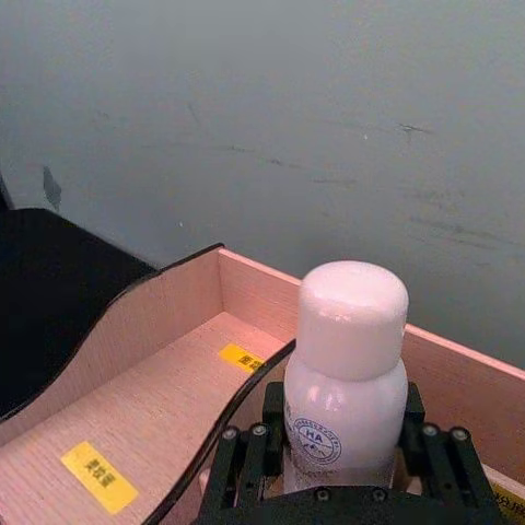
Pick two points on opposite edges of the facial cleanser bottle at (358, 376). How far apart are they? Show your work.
Physical size ≈ 3.9 cm
Endpoints: (284, 376), (406, 377)
Size in the image = √((406 − 284)² + (377 − 376)²) = 122 px
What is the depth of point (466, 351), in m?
0.216
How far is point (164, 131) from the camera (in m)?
0.441
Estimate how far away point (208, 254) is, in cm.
30.4
